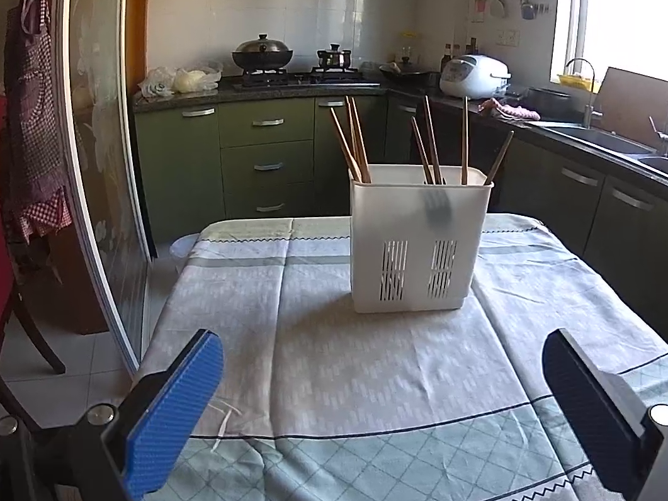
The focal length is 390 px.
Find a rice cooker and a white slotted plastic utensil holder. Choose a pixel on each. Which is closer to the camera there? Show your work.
Rice cooker: pixel (474, 77), depth ~ 160.6 cm
White slotted plastic utensil holder: pixel (415, 236), depth ~ 39.1 cm
Compare the depths: 39.1 < 160.6
Closer to the camera: white slotted plastic utensil holder
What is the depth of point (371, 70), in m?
2.284
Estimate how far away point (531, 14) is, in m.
1.634
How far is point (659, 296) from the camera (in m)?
0.796
